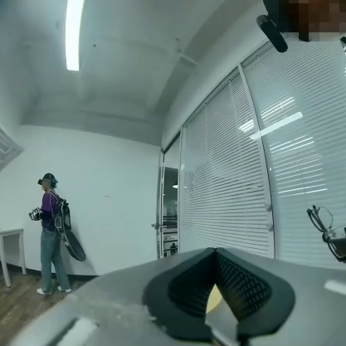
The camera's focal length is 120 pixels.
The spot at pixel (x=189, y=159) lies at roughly 1.4 meters from the camera.
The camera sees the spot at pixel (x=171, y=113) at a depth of 2.4 meters.
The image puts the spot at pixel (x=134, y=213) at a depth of 2.1 meters.
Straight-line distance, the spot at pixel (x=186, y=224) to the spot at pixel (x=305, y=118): 1.3 meters.
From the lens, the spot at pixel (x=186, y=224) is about 1.3 meters away.
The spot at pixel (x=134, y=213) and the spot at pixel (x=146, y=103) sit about 2.2 meters from each other.
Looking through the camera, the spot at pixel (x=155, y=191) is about 2.4 meters away.
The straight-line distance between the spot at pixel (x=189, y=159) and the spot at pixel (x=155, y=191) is 1.2 meters.
